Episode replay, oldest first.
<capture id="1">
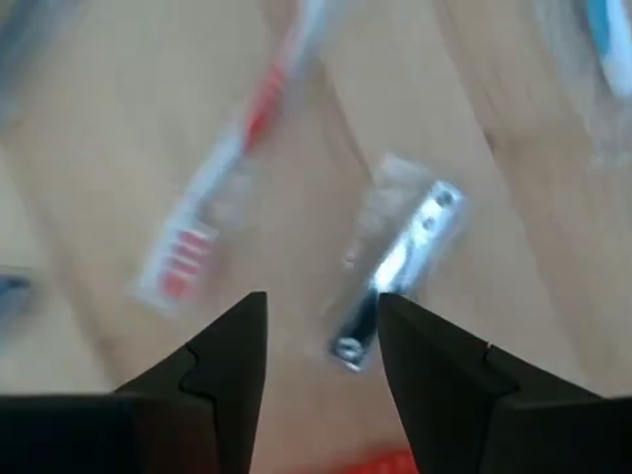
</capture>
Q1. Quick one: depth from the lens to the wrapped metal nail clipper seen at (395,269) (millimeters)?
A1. 168 mm

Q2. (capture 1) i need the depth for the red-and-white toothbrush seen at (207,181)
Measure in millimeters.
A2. 162 mm

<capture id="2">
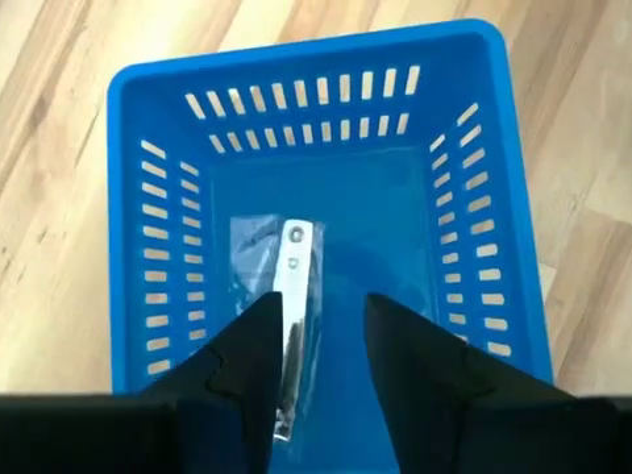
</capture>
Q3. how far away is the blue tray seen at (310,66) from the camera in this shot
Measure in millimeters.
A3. 122 mm

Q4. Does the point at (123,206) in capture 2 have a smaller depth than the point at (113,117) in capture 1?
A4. Yes

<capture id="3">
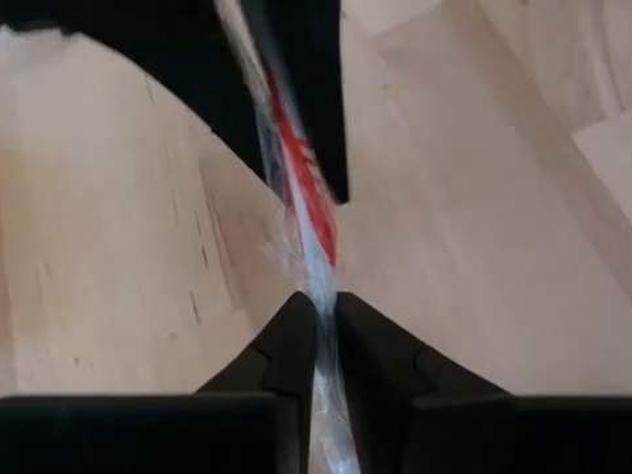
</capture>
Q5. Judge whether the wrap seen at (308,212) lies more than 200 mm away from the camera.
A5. No

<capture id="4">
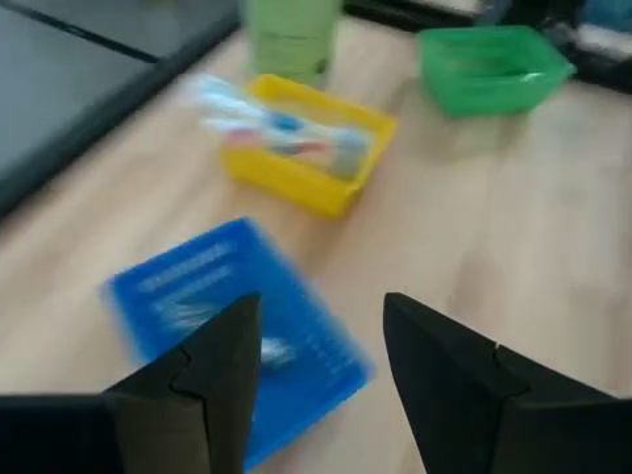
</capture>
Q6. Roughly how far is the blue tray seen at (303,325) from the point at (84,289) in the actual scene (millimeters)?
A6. 186 mm

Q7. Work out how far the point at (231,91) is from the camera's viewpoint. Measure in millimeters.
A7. 405 mm

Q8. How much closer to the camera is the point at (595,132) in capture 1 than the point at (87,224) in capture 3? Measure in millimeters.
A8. 29 mm

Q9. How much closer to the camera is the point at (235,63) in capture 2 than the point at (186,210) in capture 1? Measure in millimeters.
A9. 44 mm

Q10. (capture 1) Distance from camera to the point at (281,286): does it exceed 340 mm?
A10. No

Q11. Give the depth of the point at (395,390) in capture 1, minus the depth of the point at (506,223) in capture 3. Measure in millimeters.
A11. -64 mm

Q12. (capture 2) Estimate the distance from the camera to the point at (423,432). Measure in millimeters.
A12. 73 mm

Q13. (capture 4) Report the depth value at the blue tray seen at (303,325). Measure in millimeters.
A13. 288 mm

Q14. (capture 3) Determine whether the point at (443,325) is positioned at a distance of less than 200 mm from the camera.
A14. Yes

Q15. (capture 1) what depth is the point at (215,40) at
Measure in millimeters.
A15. 162 mm

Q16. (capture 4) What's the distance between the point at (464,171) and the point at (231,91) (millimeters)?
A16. 262 mm

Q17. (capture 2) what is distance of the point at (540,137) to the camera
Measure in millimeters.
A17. 171 mm

